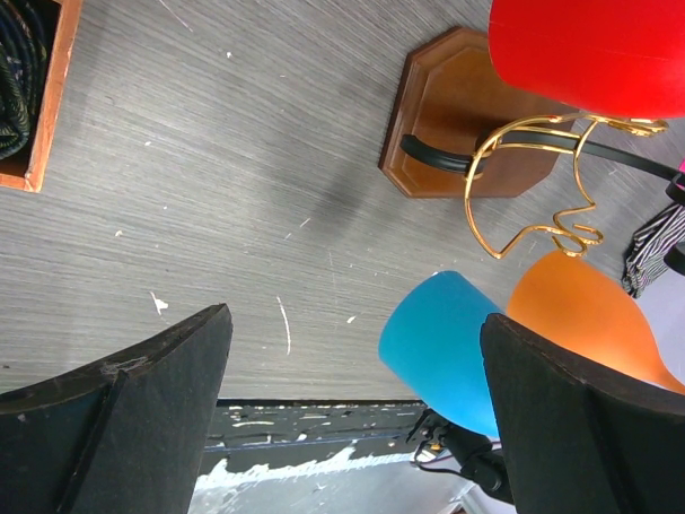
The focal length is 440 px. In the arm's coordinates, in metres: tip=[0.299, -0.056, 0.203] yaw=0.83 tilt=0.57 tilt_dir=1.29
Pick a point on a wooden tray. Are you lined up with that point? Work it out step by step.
Wooden tray: at (20, 171)
Where the gripper would land: (210, 133)
Offset right in the image ~ -0.098 m
Offset up in the image ~ 0.015 m (as if seen from straight overhead; perspective puts the point's pixel below the landing spot)
Image right, in the arm's axes = (cos(yaw), sin(yaw)) = (cos(0.83), sin(0.83)) = (0.675, 0.738)
Image up, in the arm's axes = (-sin(yaw), cos(yaw)) = (-0.738, 0.675)
Move = offset right * image right + offset up * image up = -0.098 * (0.675, 0.738) + 0.015 * (-0.738, 0.675) = (-0.077, -0.062) m
Target = tip + move = (0.299, -0.056) + (-0.077, -0.062) = (0.222, -0.118) m
Distance to move = sqrt((-0.077)**2 + (-0.062)**2) = 0.099 m
Lined up (within 0.02 m)? 0.099 >= 0.02, so no
